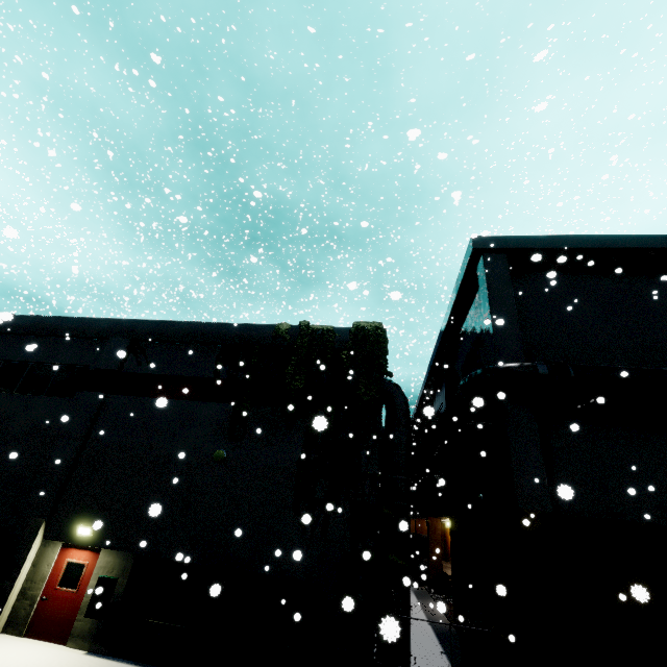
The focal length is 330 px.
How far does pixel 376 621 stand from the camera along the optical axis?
8.93 metres

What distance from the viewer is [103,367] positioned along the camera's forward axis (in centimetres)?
1395

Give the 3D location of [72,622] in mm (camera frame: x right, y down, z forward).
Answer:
(-7785, 8624, 9945)

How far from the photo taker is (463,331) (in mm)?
19859

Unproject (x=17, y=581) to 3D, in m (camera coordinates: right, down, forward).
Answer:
(-9.90, 7.75, 10.44)

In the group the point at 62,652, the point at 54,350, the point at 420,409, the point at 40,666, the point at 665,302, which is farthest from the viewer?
the point at 420,409

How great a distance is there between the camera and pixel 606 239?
45.5 feet

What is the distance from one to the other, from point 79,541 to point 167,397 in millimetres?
5157

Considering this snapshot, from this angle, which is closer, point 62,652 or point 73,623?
point 62,652

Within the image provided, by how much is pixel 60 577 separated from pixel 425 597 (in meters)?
22.9

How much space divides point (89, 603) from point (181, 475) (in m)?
4.05

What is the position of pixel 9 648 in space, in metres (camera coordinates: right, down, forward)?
(-8.88, 8.66, 9.16)

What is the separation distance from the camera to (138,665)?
913 cm

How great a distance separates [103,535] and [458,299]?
17.9 meters

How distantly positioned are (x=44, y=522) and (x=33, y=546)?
68cm

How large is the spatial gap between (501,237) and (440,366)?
12.7 meters

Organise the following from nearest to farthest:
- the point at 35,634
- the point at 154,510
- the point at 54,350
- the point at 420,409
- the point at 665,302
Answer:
the point at 154,510 → the point at 35,634 → the point at 665,302 → the point at 54,350 → the point at 420,409

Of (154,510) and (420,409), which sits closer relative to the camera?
(154,510)

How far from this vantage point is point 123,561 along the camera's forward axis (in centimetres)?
1055

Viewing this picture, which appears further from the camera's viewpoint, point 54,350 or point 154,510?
point 54,350

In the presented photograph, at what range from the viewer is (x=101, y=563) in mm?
10586

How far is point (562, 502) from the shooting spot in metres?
10.3

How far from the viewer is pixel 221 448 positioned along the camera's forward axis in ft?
39.2
